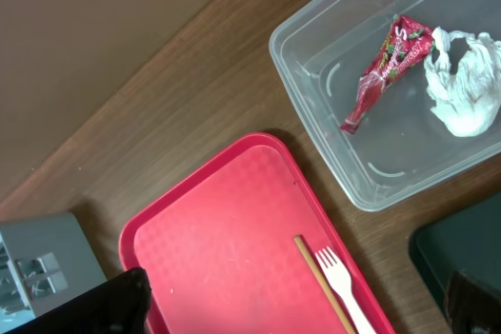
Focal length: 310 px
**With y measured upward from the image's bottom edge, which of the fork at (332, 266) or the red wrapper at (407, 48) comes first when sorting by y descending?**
the red wrapper

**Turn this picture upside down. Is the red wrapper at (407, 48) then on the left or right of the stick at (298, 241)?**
left

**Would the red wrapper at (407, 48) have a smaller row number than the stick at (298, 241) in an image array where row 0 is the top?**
yes

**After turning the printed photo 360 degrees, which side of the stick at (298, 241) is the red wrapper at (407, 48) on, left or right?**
right

